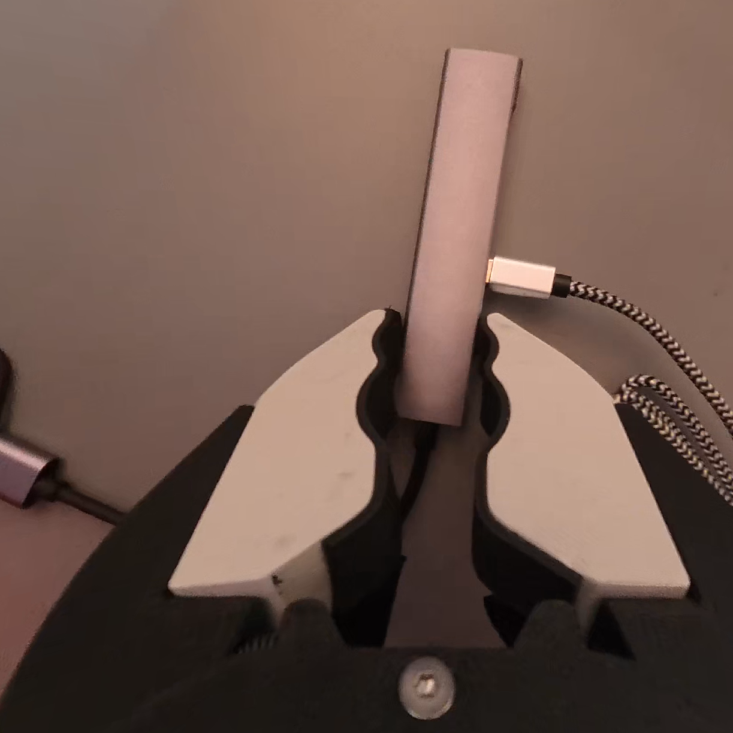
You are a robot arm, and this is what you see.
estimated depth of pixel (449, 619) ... 6.1 inches
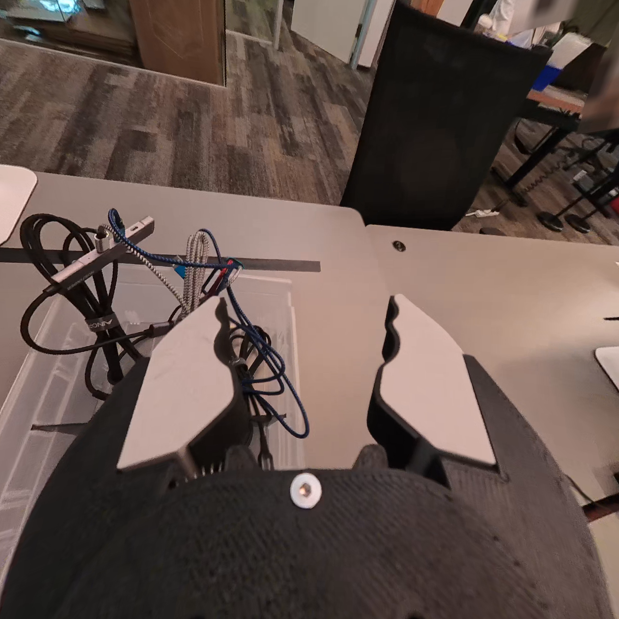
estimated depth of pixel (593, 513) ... 15.4 inches
